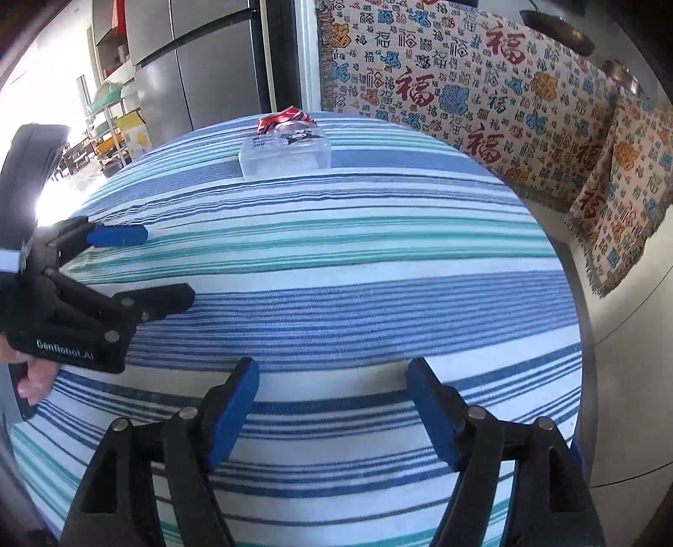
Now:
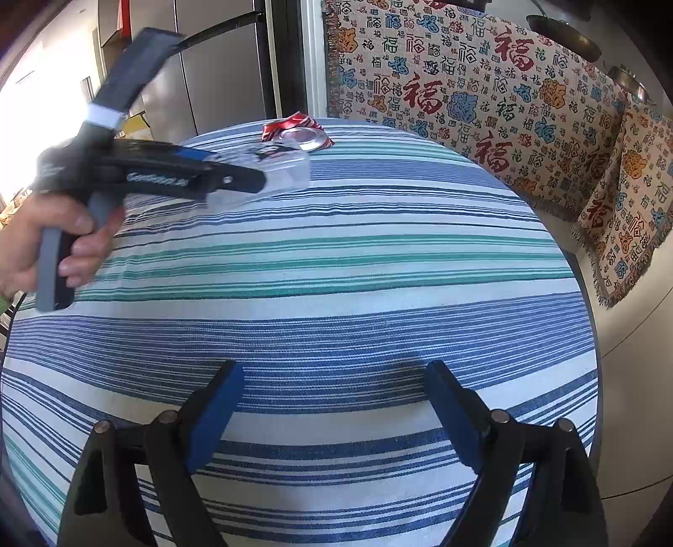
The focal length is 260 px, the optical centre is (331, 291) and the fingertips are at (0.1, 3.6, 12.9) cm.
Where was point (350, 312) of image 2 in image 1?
[338, 283]
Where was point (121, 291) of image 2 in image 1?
[125, 274]
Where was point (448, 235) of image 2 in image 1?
[430, 217]
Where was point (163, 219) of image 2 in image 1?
[164, 208]
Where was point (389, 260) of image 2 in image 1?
[373, 238]
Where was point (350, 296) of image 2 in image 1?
[337, 269]
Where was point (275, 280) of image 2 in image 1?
[270, 257]
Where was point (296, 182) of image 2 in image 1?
[290, 171]
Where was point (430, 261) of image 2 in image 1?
[412, 239]
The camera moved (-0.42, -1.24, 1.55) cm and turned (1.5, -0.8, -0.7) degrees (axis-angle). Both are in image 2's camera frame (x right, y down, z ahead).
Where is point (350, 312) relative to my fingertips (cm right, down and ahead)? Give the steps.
Same point in image 1: (338, 283)
Lens distortion: small
Without the rotation = (338, 283) rotated by (-1.5, 0.8, 0.7) degrees = (342, 290)
Shift in y = 290 - 312 = -22 px
Pixels from centre = 290 - 291 = -1 px
Depth = (focal length * move down - pixels from centre * move ahead) / shift = (260 * (-1.24) - (-1) * 1.55) / (-22) = (-322.4 - (-1.55)) / (-22) = -320.85 / (-22) = 14.6 cm
Right of the camera = (x - centre x) * depth / focal length = (350 - 331) * 14.6 / 260 = 1.1 cm
Down from the camera = (y - centre y) * depth / focal length = (312 - 291) * 14.6 / 260 = 1.2 cm
From the fingertips = (right, down, depth) - fingertips = (1.1, 1.2, 14.6) - (0.1, 3.6, 12.9) = (1.0, -2.4, 1.7) cm
Between the fingers? no
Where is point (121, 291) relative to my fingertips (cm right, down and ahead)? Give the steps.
Same point in image 1: (125, 274)
Lens distortion: too large to triangulate
Estimated depth ≈ 15.4 cm
Right of the camera ≈ -16.4 cm
Down from the camera ≈ 0.0 cm
From the fingertips = (right, down, depth) - fingertips = (-16.4, 0.0, 15.4) - (0.1, 3.6, 12.9) = (-16.5, -3.6, 2.5) cm
Between the fingers? no
